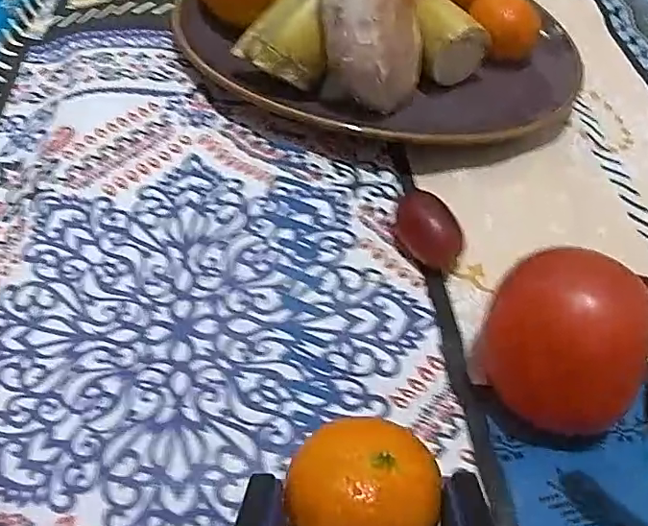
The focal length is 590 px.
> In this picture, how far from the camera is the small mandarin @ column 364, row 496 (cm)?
About 10.5 centimetres.
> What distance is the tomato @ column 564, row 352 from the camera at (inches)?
I'd estimate 5.1 inches.
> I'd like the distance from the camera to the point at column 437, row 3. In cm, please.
I'd say 23.8 centimetres.
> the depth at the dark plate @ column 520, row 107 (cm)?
Estimated at 23.8 centimetres.
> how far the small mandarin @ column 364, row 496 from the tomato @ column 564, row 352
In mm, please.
I'd say 60 millimetres.
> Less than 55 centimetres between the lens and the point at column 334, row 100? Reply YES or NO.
YES
